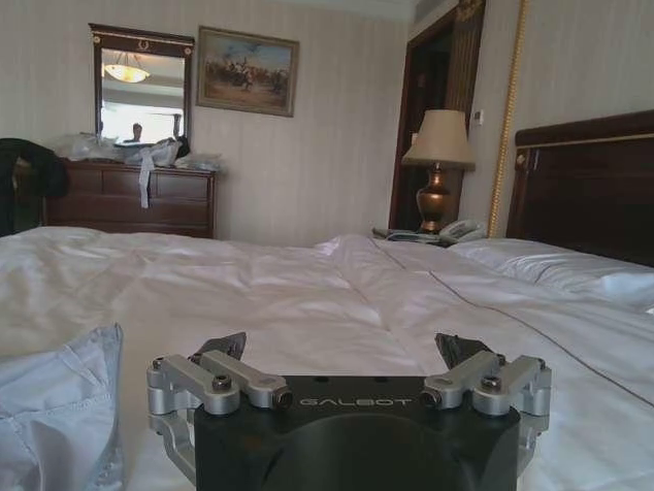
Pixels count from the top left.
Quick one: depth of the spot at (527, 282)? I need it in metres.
0.92 m.
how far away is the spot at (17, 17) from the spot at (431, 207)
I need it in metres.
3.32 m.
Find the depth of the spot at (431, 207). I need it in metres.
2.45 m.
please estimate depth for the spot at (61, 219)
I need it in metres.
2.82 m.
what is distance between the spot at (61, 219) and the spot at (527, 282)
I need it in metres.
3.03 m.
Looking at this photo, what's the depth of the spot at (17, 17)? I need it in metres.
2.96 m.
